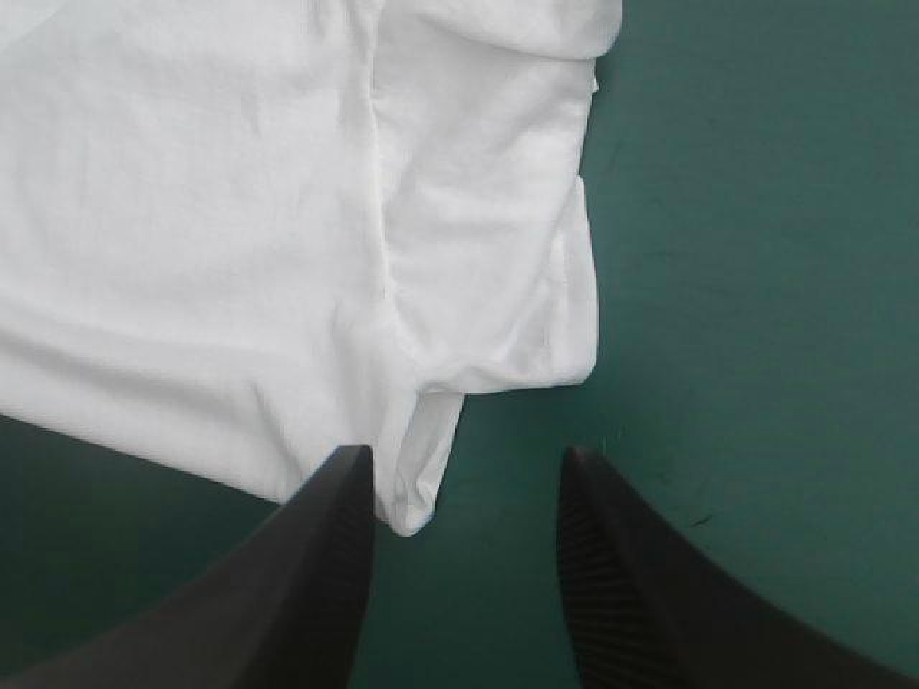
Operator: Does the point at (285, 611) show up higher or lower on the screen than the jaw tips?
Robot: In the frame, the point at (285, 611) appears lower than the jaw tips.
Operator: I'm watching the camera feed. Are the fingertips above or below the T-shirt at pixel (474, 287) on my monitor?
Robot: In the camera image, the fingertips are below the T-shirt at pixel (474, 287).
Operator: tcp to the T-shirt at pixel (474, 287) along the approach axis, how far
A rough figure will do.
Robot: Roughly 16 cm ahead of the tips.
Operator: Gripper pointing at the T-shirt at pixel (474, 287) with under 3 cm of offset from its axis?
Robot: yes
